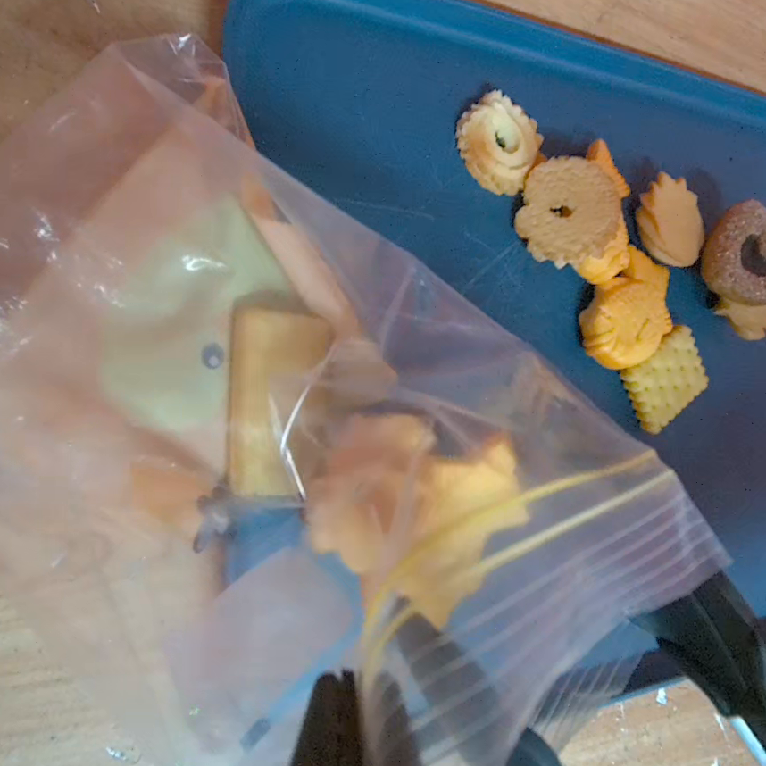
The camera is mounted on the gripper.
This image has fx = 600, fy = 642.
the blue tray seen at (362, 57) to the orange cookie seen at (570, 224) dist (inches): 4.1
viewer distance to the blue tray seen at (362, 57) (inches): 9.2
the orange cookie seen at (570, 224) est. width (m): 0.042
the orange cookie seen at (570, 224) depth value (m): 0.245
